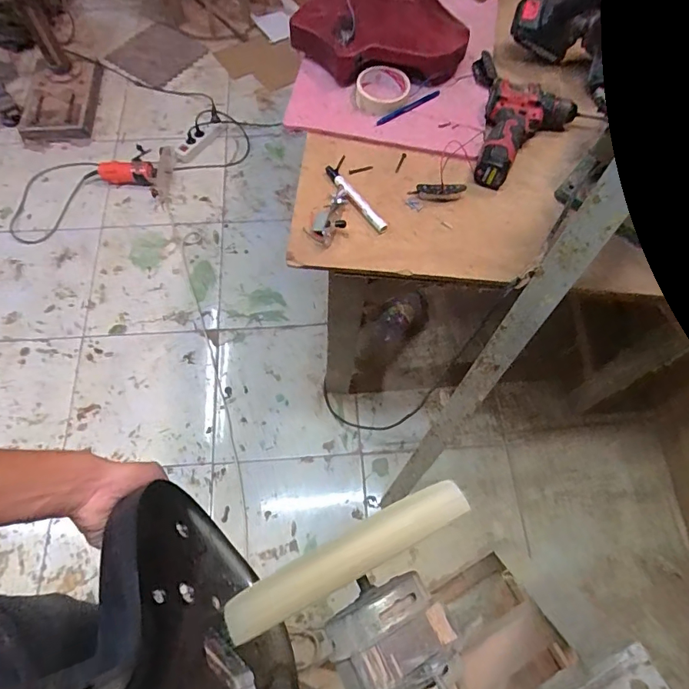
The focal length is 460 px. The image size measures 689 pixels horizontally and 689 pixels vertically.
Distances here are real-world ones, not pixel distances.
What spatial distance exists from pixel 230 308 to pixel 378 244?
0.837 meters

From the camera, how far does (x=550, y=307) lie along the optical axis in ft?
1.955

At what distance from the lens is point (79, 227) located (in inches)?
59.22

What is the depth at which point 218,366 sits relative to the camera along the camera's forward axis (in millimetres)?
1350

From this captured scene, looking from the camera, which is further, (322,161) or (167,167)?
(167,167)

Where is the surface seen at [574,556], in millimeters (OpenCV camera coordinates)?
(573, 527, 1154)

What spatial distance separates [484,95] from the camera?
80.7 centimetres

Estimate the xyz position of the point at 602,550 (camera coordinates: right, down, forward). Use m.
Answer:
(0.647, 0.516, 1.162)

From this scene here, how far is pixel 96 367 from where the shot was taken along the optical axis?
4.380ft

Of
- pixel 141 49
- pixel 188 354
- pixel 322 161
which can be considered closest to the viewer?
pixel 322 161

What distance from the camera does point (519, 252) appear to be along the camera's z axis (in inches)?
26.28

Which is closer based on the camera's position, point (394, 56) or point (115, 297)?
point (394, 56)

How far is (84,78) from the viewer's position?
1.665m

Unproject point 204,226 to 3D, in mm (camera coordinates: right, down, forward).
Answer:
(-463, -392, 1537)

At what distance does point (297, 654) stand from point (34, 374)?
1.030m

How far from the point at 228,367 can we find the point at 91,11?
1663 mm

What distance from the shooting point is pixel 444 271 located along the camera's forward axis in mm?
660

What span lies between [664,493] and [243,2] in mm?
2308

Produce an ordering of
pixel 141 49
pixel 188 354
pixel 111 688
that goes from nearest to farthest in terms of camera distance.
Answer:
pixel 111 688, pixel 188 354, pixel 141 49

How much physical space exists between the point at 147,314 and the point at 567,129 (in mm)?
1186

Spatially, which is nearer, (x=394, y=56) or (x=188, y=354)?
(x=394, y=56)

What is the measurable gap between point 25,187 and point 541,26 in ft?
5.289

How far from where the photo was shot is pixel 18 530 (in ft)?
3.772
